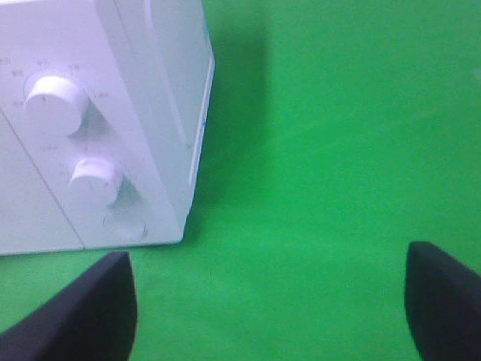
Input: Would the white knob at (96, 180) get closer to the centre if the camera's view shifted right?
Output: No
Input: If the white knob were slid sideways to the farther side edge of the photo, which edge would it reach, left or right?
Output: Right
